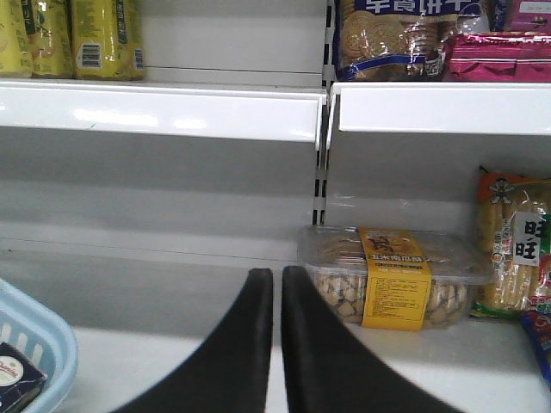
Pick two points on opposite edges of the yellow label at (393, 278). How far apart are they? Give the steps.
Actual span: about 7.2 cm
Edge pixels: (367, 279), (430, 278)
Apparent span = sqrt((430 - 367)^2 + (279 - 278)^2) = 63 px
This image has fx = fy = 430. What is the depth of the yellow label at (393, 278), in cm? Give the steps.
Depth = focal length * actual span / apparent span = 430 * 7.2 / 63 = 49.1 cm
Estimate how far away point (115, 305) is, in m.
0.592
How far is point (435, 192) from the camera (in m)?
0.634
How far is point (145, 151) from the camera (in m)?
0.680
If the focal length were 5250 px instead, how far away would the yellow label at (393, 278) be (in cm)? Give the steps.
Depth = focal length * actual span / apparent span = 5250 * 7.2 / 63 = 600.0 cm
